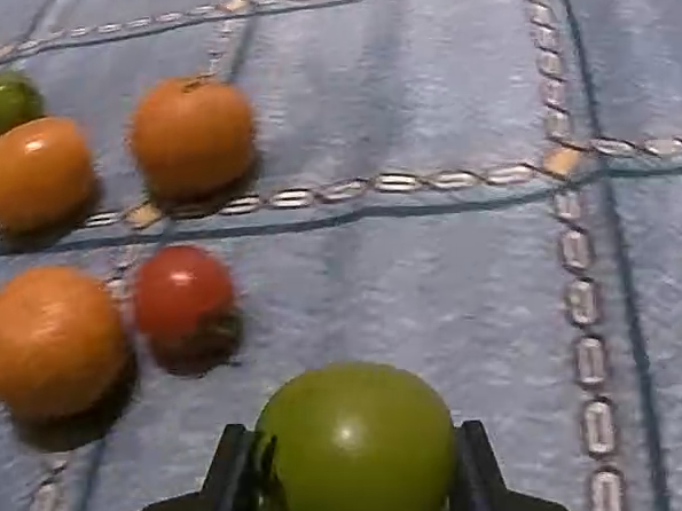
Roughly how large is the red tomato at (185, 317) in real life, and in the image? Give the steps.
Actual span ≈ 2.7 cm
Edges: (180, 245), (188, 356)
Apparent span = √((188 − 180)² + (356 − 245)²) = 111 px
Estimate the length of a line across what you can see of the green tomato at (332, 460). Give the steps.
Actual span ≈ 3.0 cm
Edges: (260, 460), (453, 460)
Apparent span = 453 − 260 = 193 px
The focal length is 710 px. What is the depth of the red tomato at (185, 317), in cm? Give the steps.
Depth = focal length × actual span ÷ apparent span = 710 × 2.7 ÷ 111 = 17.3 cm
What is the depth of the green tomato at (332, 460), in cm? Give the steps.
Depth = focal length × actual span ÷ apparent span = 710 × 3.0 ÷ 193 = 11.0 cm
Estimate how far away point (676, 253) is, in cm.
16.1
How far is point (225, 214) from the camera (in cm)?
20.7
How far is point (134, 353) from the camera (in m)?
0.178
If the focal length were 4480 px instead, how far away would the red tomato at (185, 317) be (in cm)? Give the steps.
Depth = focal length × actual span ÷ apparent span = 4480 × 2.7 ÷ 111 = 109.0 cm
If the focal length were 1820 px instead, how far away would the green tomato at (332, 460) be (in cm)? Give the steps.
Depth = focal length × actual span ÷ apparent span = 1820 × 3.0 ÷ 193 = 28.3 cm
